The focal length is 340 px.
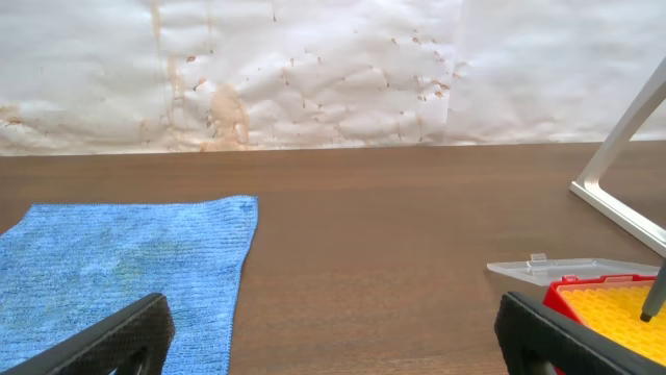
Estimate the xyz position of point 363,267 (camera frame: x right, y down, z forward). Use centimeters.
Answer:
(3.9, 8.2, 35.4)

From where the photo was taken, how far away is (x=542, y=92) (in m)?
0.611

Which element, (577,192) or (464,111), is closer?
(577,192)

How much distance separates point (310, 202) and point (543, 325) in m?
0.396

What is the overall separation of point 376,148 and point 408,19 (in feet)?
0.717

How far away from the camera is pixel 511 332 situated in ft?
0.273

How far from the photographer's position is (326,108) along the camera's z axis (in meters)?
0.597

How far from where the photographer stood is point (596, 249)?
14.90 inches

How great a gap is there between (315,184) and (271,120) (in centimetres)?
17.0

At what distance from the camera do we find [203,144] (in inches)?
24.08

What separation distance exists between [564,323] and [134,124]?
0.658 metres

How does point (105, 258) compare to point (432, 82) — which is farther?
point (432, 82)

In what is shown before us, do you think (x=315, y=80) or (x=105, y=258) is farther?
(x=315, y=80)

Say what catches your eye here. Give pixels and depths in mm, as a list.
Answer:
- cloth [114,272]: 341 mm

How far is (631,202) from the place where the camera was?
46.4cm

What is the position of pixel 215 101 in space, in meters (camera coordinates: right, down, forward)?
(-0.190, -0.150, 0.578)

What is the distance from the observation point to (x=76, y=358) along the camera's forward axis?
68 millimetres

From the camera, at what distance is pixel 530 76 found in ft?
1.957
